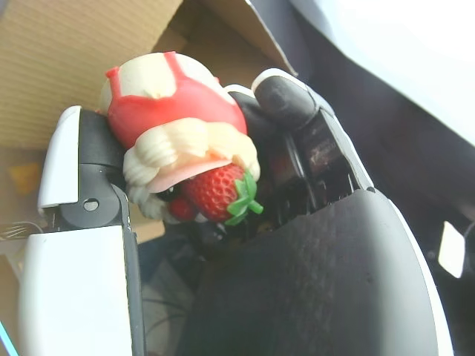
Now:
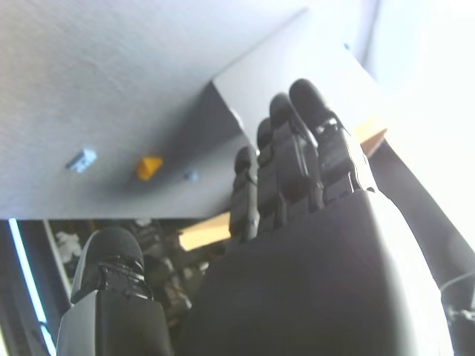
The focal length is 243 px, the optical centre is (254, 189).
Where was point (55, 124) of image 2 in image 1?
out of view
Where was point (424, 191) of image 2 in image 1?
[416, 105]
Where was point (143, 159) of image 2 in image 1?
[8, 168]
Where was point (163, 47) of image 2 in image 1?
out of view
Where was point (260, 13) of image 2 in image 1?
out of view
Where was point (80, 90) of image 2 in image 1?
out of view
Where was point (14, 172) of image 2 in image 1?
out of view
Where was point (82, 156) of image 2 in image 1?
out of view
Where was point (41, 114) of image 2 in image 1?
out of view
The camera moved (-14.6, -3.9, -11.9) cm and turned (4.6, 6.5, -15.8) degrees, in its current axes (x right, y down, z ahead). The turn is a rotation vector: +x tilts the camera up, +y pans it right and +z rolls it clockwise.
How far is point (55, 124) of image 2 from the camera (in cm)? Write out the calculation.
In image 1: out of view, so can't triangulate
Depth by eye ≈ 24.6 cm
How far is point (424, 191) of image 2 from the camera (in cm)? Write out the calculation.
In image 1: (416, 105)
Lens distortion: small
Without the rotation = (416, 105) rotated by (-4.6, -6.5, 15.8) degrees = (389, 170)
Disparity in x = 389 - 424 = -35 px
Pixels from centre = 389 - 254 = 135 px
Depth = (focal length · move right - pixels from centre · move ahead) / disparity = (243 · (-14.6) - 135 · (-11.9)) / (-35) = (-3547.8 - (-1606.5)) / (-35) = -1941.3 / (-35) = 55.5 cm
